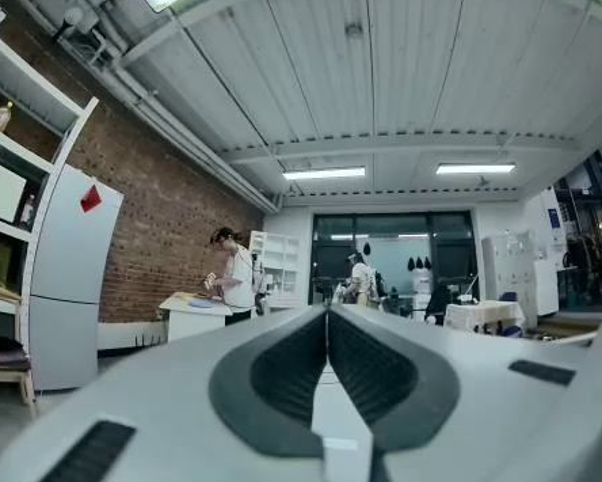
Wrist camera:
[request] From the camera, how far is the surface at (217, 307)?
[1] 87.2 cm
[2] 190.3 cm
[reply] [2] 190.3 cm
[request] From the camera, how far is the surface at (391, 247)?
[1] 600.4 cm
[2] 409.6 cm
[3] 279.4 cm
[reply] [2] 409.6 cm
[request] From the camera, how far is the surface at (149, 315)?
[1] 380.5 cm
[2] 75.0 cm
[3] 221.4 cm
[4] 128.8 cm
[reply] [3] 221.4 cm
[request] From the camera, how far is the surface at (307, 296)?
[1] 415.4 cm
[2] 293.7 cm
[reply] [1] 415.4 cm
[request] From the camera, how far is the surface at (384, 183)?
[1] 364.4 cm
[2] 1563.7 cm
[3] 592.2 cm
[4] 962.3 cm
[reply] [1] 364.4 cm
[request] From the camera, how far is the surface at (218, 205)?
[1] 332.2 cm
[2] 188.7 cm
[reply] [1] 332.2 cm
